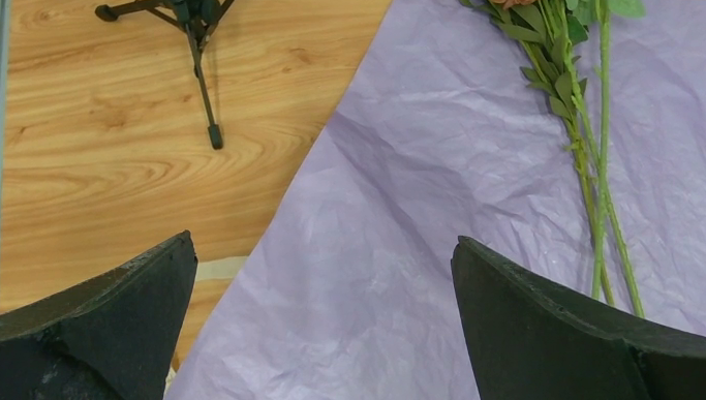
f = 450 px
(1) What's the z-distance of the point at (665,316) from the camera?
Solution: Estimated at 360 mm.
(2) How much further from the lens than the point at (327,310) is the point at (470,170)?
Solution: The point at (470,170) is farther by 79 mm.
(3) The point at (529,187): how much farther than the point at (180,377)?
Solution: About 112 mm further away.
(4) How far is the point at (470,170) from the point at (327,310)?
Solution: Best guess: 175 mm.
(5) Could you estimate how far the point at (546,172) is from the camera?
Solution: About 387 mm from the camera.
